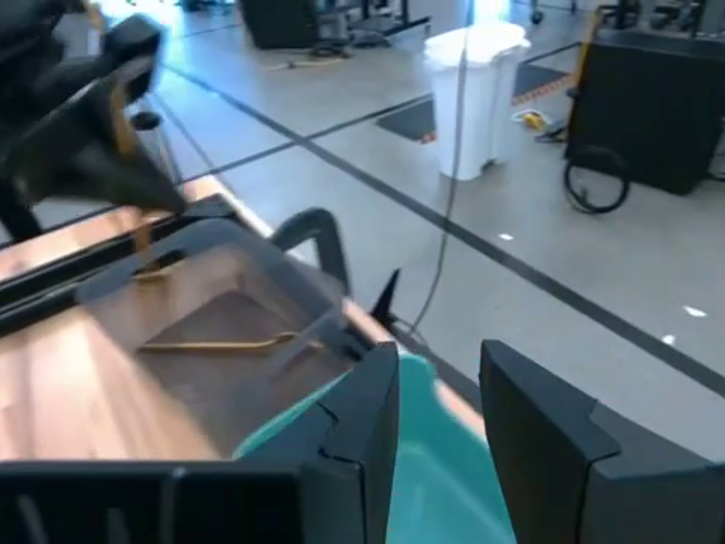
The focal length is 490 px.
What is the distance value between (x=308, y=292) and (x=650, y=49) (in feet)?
6.695

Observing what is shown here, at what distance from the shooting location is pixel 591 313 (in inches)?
61.91

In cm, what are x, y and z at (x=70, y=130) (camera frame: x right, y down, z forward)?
(-14.8, -7.2, 25.9)

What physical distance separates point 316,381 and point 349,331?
5.5 cm

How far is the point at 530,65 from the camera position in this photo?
11.615 feet

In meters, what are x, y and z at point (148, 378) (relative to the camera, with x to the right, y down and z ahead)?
(-0.184, 0.092, 0.437)

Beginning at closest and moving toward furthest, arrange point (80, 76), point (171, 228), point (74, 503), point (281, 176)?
point (74, 503) → point (80, 76) → point (171, 228) → point (281, 176)

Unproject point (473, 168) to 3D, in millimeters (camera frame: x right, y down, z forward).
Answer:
(543, -504, 2355)

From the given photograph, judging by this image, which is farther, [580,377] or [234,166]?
[234,166]

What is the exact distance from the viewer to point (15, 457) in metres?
0.391

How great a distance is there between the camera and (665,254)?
5.758ft

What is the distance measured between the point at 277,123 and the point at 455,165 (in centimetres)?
138.3

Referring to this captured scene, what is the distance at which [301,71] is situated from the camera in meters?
4.003

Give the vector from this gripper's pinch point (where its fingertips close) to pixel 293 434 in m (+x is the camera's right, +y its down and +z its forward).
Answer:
(-0.027, 0.002, -0.043)

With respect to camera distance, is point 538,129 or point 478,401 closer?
point 478,401

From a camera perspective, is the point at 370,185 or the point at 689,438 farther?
the point at 370,185

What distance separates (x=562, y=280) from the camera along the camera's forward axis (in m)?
1.713

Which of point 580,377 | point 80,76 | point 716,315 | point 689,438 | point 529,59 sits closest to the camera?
point 80,76

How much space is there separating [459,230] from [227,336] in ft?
5.521

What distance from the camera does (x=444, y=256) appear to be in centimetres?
191.0

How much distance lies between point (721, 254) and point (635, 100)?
0.713m

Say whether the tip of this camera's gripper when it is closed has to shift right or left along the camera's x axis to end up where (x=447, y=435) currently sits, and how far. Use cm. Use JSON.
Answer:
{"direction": "right", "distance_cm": 3.8}

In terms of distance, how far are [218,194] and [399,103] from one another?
9.251ft

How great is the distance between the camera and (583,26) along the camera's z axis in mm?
4211

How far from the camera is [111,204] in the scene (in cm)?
28.5

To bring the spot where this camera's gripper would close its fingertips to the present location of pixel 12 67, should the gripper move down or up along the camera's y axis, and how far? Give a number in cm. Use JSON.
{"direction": "up", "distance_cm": 12.1}

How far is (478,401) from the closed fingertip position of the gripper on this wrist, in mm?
722
